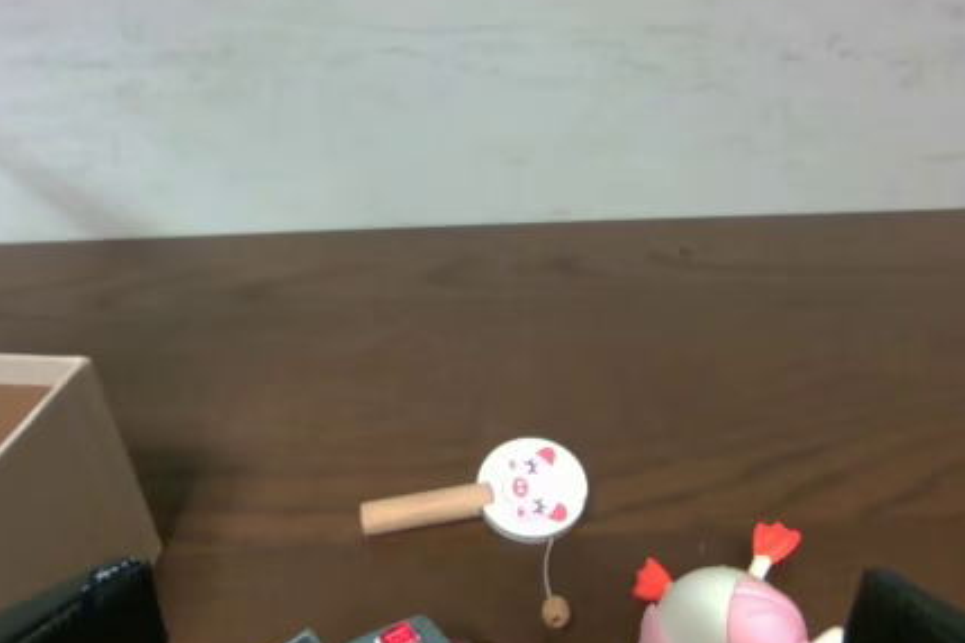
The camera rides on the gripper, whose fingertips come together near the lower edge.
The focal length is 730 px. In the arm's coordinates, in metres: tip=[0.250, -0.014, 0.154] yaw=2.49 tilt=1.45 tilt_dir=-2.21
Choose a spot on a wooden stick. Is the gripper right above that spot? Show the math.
Wooden stick: at (446, 504)
Going straight down, the gripper lands: below the picture
Offset right in the picture ≈ -0.031 m
Offset up in the picture ≈ 0.180 m
Picture right, in the arm's axes = (cos(yaw), sin(yaw)) = (cos(2.49), sin(2.49)) = (-0.795, 0.606)
Picture up, in the arm's axes = (-sin(yaw), cos(yaw)) = (-0.606, -0.795)
Move = offset right · picture right + offset up · picture up = -0.031 · (-0.795, 0.606) + 0.180 · (-0.606, -0.795) = (-0.084, -0.162) m
Goal = tip + move = (0.250, -0.014) + (-0.084, -0.162) = (0.166, -0.176) m
Length of the move = √((-0.084)² + (-0.162)²) = 0.182 m
Lined up (within 0.02 m)? 0.182 ≥ 0.02, so no
